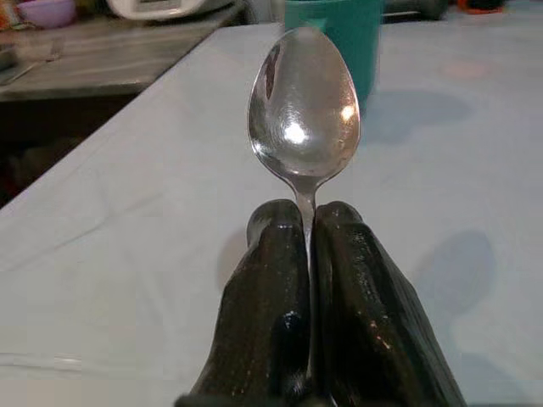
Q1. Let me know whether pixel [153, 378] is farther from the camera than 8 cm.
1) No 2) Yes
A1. 2

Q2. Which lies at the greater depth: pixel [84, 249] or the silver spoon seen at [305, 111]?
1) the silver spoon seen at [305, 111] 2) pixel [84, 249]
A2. 2

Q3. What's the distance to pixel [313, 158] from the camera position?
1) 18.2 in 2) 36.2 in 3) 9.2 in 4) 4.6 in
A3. 4

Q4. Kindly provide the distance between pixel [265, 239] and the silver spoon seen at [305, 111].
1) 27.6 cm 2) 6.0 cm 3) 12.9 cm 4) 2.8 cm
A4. 2

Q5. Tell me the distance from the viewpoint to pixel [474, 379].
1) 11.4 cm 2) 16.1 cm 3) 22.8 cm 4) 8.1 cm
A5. 1

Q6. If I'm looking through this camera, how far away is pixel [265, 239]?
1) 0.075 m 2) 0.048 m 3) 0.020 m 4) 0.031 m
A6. 1

